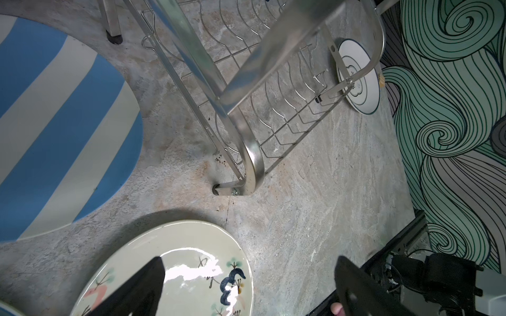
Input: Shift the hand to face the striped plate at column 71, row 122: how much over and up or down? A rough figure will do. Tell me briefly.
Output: 19 centimeters left and 4 centimeters up should do it.
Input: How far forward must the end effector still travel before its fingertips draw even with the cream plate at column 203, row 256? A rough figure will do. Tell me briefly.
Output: The cream plate at column 203, row 256: 10 centimeters.
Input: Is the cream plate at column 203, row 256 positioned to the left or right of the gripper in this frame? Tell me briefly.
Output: Pretty sure it's left.
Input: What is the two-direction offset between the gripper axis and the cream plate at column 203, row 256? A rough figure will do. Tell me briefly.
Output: It's 6 centimeters left and 12 centimeters down.
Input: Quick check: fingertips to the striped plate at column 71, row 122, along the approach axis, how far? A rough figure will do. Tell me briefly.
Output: 13 centimeters.
